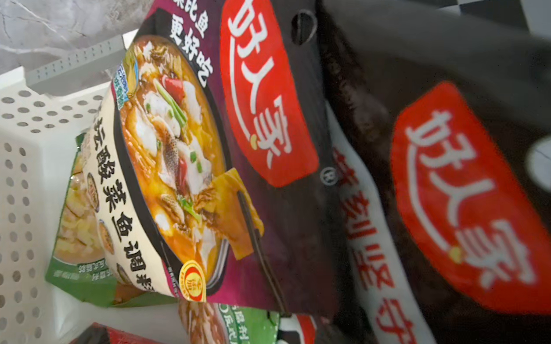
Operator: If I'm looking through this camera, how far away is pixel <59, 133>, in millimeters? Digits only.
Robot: 252
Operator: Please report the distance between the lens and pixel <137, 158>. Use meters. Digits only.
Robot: 0.169
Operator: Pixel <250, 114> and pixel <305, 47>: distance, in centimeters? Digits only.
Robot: 3.1
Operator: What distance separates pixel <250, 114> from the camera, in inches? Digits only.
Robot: 4.3
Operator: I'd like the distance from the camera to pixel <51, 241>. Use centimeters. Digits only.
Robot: 24.0
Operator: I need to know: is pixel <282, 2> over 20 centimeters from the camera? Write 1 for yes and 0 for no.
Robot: 0
